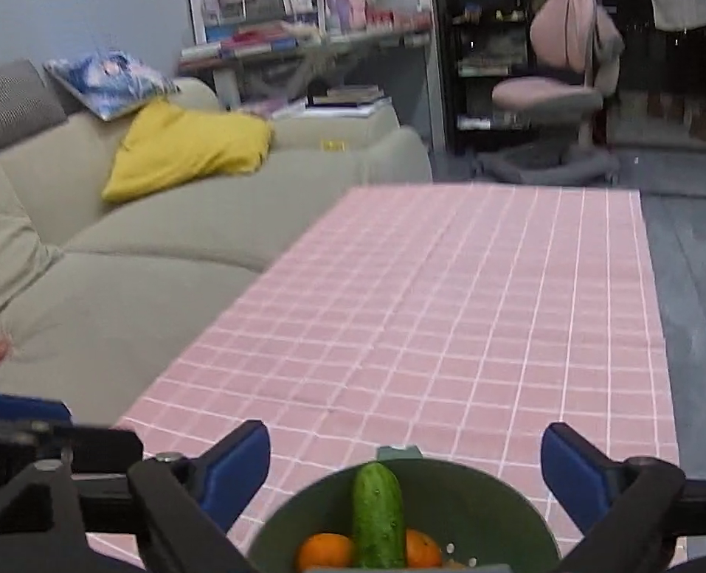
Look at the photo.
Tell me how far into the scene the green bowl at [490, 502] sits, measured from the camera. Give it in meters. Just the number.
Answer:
0.341
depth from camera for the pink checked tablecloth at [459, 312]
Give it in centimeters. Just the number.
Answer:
68.2
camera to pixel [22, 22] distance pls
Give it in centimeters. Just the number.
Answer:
128.4
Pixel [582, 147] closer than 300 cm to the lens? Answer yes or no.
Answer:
Yes.
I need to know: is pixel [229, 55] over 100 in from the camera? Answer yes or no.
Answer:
No.
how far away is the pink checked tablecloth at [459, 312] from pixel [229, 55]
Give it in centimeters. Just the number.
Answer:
158.0
